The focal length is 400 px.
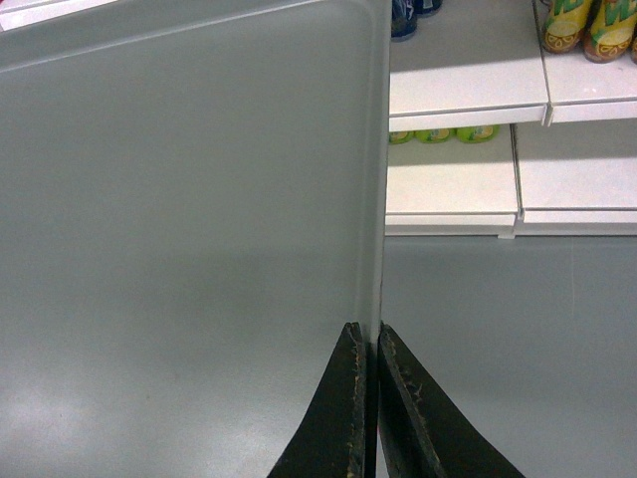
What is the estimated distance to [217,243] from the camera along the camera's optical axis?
132 millimetres

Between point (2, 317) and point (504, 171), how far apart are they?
0.92 m

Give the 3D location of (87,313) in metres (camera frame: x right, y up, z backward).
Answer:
(-0.082, -0.023, -0.134)

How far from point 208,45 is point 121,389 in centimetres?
14.4

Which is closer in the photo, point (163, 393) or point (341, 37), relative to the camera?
point (163, 393)

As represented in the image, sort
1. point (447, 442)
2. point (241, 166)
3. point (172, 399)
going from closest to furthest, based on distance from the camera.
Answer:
point (447, 442) < point (172, 399) < point (241, 166)

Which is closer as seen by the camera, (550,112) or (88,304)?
(88,304)

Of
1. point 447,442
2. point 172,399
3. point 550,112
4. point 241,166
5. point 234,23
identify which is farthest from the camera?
point 550,112

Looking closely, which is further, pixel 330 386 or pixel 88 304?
pixel 88 304

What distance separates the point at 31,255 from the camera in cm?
15.5

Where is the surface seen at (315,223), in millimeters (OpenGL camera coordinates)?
(-4, 7, -124)

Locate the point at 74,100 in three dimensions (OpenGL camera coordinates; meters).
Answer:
(-0.122, 0.070, -0.190)

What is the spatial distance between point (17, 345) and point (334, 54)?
0.512 feet

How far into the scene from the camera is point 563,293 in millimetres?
893

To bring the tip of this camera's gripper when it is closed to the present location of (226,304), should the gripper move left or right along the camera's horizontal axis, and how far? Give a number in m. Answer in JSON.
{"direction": "left", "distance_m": 0.040}

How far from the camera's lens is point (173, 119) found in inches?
6.44

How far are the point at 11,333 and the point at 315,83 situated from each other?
0.470 ft

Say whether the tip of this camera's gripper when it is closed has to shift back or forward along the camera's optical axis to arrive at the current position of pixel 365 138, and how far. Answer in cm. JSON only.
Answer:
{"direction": "forward", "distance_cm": 3.2}

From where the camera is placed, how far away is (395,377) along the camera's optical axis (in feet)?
0.25

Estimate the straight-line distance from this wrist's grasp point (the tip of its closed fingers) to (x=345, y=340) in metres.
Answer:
0.01

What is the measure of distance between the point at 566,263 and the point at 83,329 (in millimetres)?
1008

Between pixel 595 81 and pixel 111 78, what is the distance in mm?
766

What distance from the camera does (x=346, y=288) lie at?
112 mm

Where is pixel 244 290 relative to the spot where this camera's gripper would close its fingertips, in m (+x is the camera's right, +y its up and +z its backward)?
(-0.034, 0.009, -0.021)

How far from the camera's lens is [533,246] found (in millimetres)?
947

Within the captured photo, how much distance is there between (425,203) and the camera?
901 mm

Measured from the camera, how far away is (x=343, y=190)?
0.13m
